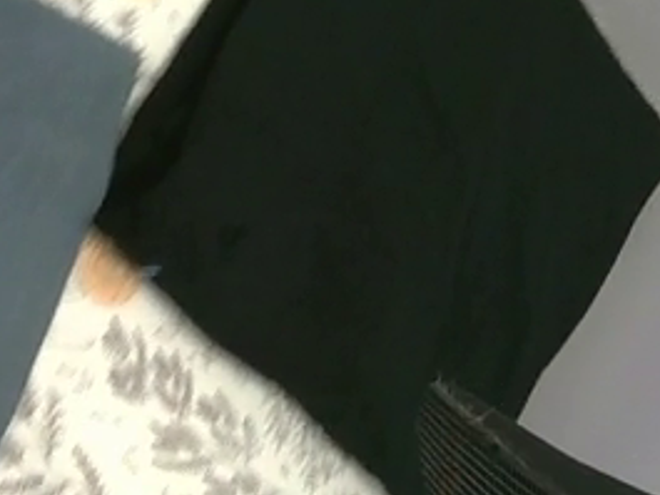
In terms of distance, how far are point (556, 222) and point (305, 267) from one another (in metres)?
0.15

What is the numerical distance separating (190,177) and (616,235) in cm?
25.8

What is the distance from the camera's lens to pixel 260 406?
0.39 meters

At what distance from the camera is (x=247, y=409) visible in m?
0.39

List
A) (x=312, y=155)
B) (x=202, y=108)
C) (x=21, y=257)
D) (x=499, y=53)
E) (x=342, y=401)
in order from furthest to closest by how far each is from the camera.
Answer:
(x=499, y=53), (x=342, y=401), (x=312, y=155), (x=202, y=108), (x=21, y=257)

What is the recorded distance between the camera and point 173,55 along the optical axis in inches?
13.97

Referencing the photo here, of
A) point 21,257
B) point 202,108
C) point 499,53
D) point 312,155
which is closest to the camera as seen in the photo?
point 21,257

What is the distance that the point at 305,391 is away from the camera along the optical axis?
0.40 meters

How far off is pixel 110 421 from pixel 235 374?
5.7 cm

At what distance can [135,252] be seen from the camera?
33.9 centimetres

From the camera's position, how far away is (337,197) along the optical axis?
0.39 meters

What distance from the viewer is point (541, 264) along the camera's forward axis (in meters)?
0.47

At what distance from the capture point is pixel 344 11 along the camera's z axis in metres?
0.39

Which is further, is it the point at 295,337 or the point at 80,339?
the point at 295,337

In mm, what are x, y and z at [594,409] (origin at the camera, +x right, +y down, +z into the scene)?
(125, 78, 490)

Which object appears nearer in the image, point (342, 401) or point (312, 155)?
point (312, 155)

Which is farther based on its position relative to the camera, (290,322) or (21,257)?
(290,322)

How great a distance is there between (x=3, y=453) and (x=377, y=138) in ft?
0.62

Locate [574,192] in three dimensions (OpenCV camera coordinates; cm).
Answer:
(11.4, -2.6, 48.8)

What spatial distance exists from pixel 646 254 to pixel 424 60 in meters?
0.19

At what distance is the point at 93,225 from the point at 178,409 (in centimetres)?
7.9

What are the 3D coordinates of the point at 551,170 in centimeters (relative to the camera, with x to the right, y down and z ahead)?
(10.1, -3.5, 47.6)

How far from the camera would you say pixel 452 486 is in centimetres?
13.4
